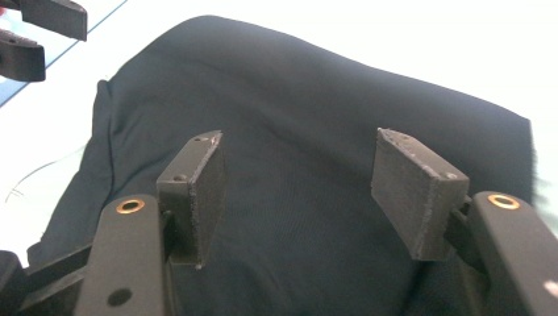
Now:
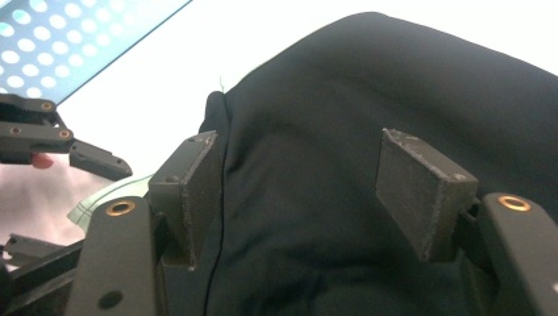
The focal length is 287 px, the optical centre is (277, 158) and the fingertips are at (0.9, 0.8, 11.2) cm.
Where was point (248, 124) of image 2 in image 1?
[125, 98]
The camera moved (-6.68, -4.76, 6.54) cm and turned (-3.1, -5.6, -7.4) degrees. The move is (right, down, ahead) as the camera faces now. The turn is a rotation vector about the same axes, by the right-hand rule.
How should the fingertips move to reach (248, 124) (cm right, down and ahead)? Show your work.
Same point in image 1: (125, 98)
Lens distortion: small
Without the rotation = (125, 98) rotated by (3.1, 5.6, 7.4) degrees = (167, 68)
Shift in x = 167 - 248 = -81 px
Pixels from centre = 167 - 277 = -110 px
Depth = (focal length * move right - pixels from centre * move ahead) / shift = (287 * (-6.68) - (-110) * 6.54) / (-81) = (-1917.16 - (-719.4)) / (-81) = -1197.76 / (-81) = 14.8 cm
Right of the camera = (x - centre x) * depth / focal length = (248 - 277) * 14.8 / 287 = -1.5 cm
Down from the camera = (y - centre y) * depth / focal length = (124 - 158) * 14.8 / 287 = -1.8 cm
From the fingertips = (right, down, depth) - fingertips = (-1.5, -1.8, 14.8) - (0.9, 0.8, 11.2) = (-2.4, -2.6, 3.6) cm
Would closing now pinch that exact spot? no
